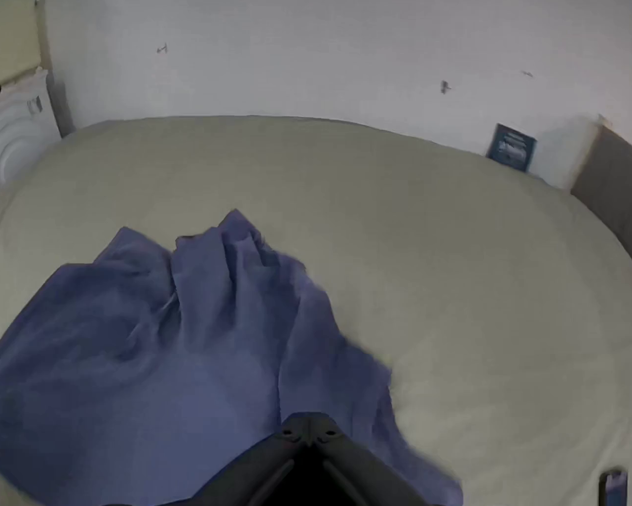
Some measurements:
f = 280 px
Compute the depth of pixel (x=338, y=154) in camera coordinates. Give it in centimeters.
63.6

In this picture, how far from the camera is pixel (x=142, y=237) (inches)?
13.7

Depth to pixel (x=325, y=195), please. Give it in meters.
0.479

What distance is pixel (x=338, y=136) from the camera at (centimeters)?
74.3

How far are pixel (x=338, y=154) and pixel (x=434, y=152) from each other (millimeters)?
332

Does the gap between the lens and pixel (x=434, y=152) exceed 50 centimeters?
yes

